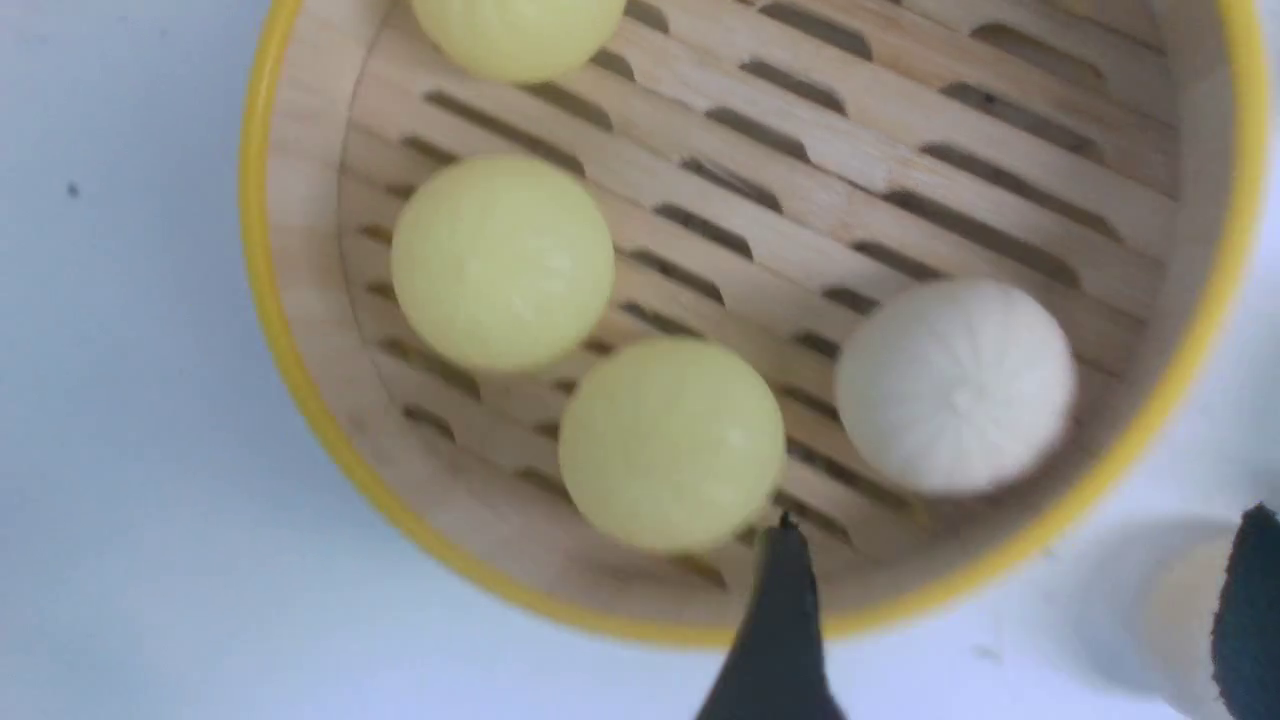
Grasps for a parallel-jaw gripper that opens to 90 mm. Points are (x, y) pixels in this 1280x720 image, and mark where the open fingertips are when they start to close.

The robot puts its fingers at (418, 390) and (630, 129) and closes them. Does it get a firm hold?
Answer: Yes

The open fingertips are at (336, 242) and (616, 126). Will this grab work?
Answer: No

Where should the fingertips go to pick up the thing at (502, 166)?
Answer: [[516, 409], [521, 116]]

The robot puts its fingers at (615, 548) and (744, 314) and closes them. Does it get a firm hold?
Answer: Yes

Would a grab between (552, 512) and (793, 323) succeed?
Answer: Yes

